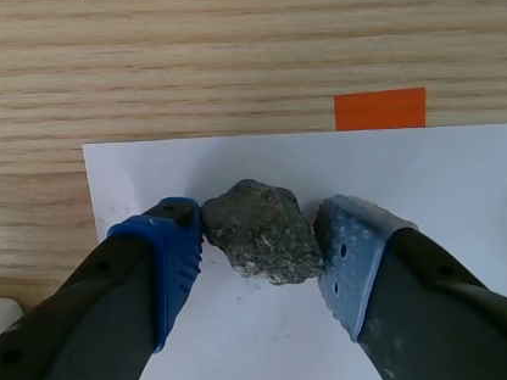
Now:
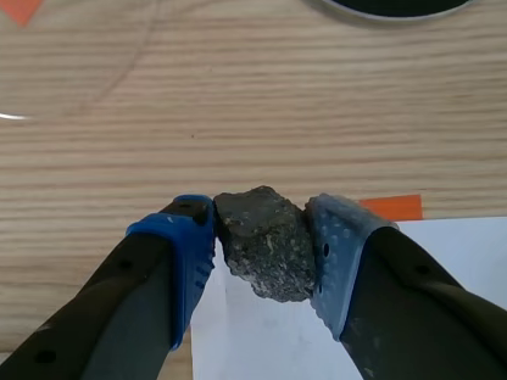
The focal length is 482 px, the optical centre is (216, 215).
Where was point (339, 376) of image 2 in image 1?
[297, 326]
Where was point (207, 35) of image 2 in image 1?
out of view
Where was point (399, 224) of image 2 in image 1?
[390, 132]
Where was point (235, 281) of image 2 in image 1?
hidden
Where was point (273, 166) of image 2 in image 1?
[208, 43]
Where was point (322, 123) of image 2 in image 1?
out of view
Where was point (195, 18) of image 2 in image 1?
out of view
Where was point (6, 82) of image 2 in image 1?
out of view
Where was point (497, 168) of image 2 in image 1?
out of view
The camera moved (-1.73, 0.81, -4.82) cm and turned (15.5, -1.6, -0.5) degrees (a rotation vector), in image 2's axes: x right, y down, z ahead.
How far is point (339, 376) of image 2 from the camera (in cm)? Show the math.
Match in image 1: (297, 326)
Lens distortion: small
With the camera's turn undone = (297, 326) rotated by (-15.5, 1.6, 0.5) degrees = (319, 478)
Disparity in y = 478 - 376 = 102 px
Pixels from centre = 478 - 215 = 263 px
Depth = (focal length * move down - pixels from centre * move ahead) / disparity = (482 * 0.81 - 263 * (-4.82)) / 102 = (390.42 - (-1267.66)) / 102 = 1658.08 / 102 = 16.3 cm
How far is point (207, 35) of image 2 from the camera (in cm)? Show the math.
Match in image 1: out of view, so can't triangulate
Depth by eye ≈ 15.4 cm
